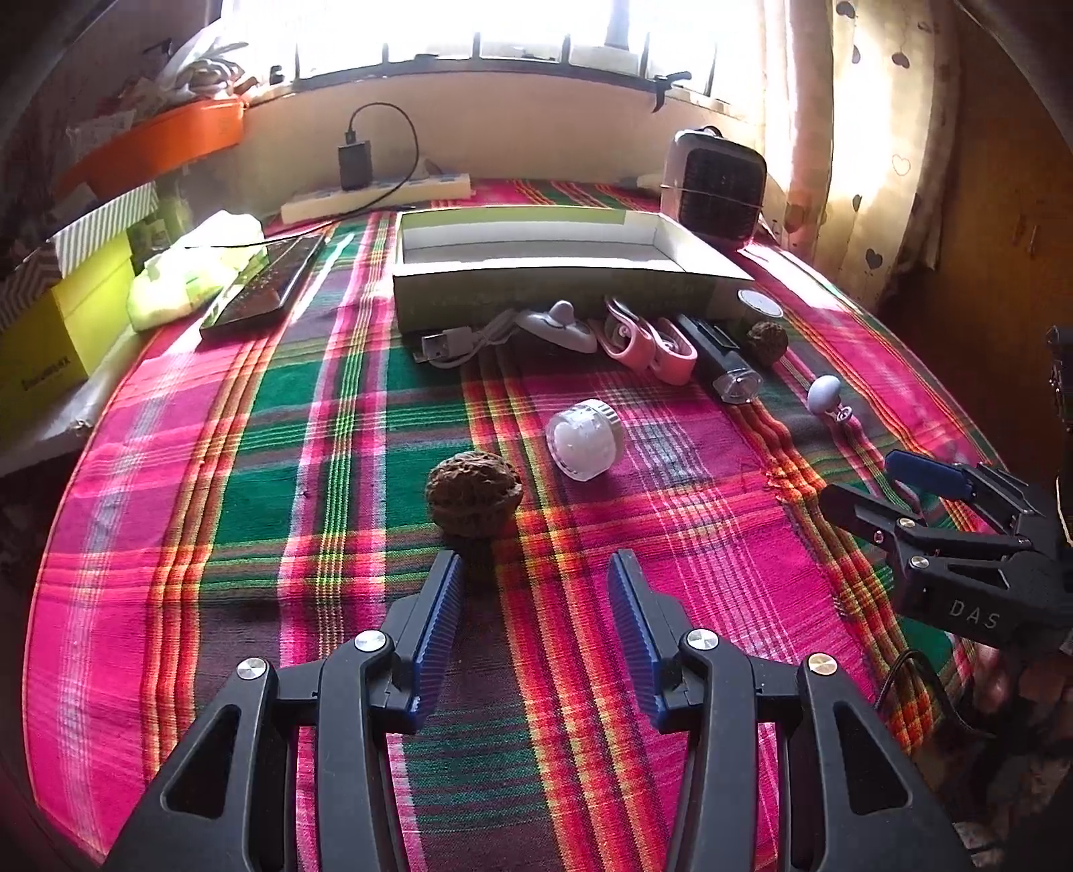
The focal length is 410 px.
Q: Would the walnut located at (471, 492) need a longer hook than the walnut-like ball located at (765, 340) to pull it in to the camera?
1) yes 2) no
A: 2)
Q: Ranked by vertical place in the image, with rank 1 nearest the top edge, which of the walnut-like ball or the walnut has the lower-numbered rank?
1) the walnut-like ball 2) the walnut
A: 1)
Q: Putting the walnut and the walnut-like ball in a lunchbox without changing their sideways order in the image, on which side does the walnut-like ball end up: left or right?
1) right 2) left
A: 1)
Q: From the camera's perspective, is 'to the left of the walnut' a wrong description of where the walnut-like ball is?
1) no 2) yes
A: 2)
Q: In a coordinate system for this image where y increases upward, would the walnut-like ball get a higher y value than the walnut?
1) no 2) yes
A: 2)
